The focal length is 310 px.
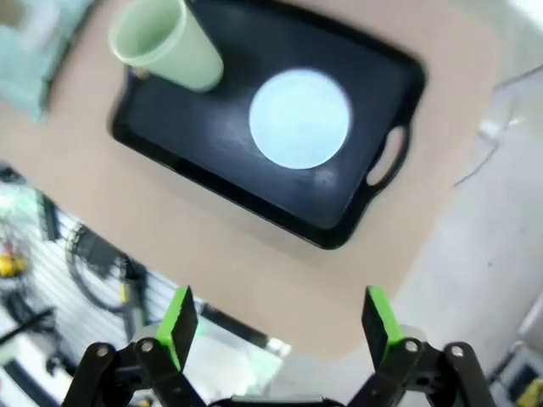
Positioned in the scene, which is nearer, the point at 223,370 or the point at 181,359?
the point at 181,359

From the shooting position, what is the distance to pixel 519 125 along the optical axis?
1.106 metres

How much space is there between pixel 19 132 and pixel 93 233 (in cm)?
28.6

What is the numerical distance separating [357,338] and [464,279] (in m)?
1.112

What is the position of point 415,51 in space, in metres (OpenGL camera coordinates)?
(0.198, 0.225, -0.365)

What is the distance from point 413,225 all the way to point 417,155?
96 millimetres

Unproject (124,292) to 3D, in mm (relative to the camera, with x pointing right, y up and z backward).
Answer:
(-317, -174, -578)

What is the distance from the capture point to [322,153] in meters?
0.343

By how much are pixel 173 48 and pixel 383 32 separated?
0.290 meters

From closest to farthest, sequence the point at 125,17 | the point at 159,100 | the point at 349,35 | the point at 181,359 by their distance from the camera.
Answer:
the point at 181,359
the point at 125,17
the point at 349,35
the point at 159,100

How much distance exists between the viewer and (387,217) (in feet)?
1.302

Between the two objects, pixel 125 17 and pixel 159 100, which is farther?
pixel 159 100

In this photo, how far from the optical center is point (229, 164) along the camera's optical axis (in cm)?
41.6

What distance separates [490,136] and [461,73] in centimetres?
106.9

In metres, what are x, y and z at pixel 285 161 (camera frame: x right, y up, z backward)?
(0.012, 0.056, -0.350)

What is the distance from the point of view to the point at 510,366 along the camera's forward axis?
1107mm

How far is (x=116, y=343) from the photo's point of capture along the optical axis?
65.0 cm

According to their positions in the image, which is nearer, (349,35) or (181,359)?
(181,359)

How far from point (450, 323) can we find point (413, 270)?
0.362 metres

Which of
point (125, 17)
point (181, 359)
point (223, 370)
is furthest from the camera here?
point (223, 370)

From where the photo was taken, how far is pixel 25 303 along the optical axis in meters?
0.645

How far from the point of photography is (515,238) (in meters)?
1.166

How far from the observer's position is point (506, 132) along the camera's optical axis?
3.685 ft
